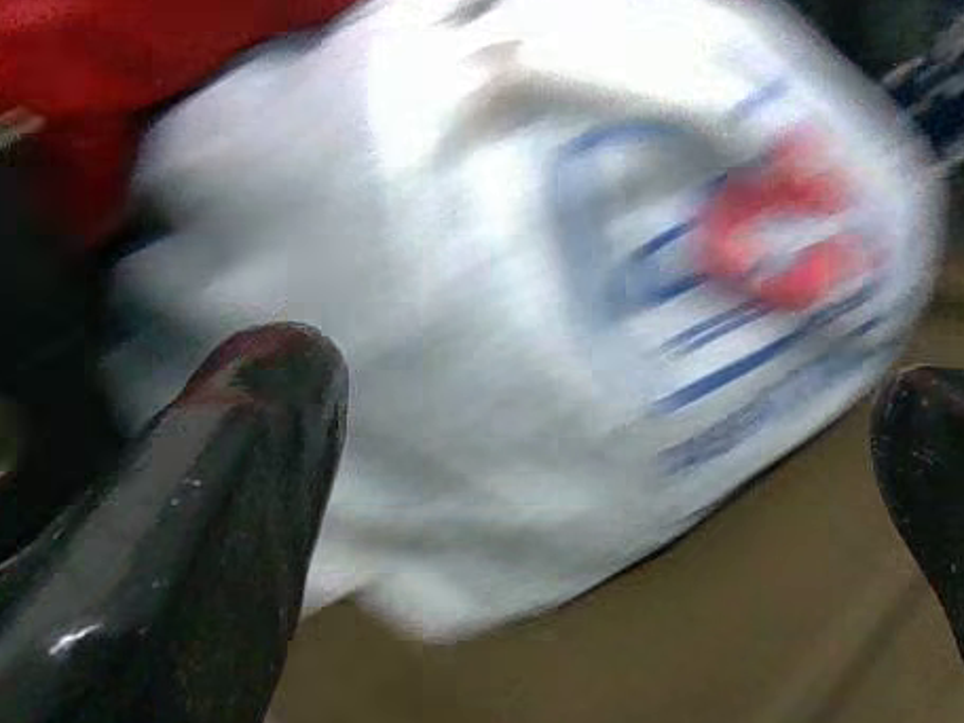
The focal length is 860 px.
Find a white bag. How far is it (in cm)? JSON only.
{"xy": [607, 231], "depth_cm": 28.5}
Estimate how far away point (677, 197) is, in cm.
29.3
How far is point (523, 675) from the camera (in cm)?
27.5
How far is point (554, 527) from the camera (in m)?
0.28
